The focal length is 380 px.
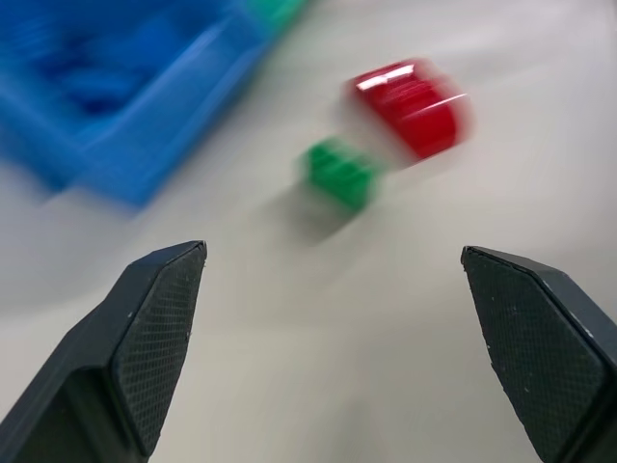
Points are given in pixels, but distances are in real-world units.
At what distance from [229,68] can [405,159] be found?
0.098 m

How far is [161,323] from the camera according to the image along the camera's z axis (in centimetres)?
7.1

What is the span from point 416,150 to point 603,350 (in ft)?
0.475

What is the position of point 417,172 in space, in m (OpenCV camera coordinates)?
(0.053, -0.029, 0.182)

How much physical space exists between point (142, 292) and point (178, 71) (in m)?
0.134

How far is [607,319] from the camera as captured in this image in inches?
2.48

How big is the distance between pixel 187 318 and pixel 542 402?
0.239ft

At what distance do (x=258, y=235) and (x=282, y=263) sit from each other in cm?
1.8

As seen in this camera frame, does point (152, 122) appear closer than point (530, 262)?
No

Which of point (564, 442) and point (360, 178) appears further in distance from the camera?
point (360, 178)

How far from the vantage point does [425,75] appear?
20.3cm

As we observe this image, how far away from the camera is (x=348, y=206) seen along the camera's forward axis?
0.571 feet

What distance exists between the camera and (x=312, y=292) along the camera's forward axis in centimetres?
15.0

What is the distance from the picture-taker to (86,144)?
0.472ft

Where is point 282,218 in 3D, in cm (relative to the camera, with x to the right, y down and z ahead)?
(-1.1, -0.7, 17.2)

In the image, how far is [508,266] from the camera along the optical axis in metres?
0.081

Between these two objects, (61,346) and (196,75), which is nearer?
(61,346)

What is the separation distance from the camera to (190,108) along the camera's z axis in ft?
0.568

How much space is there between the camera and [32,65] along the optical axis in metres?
0.213

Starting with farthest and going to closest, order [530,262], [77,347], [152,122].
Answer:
[152,122] > [530,262] > [77,347]

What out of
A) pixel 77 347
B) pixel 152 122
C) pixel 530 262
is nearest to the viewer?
pixel 77 347

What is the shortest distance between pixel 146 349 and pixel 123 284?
0.013m

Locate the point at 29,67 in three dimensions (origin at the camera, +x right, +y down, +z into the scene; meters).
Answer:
(-0.156, -0.094, 0.212)
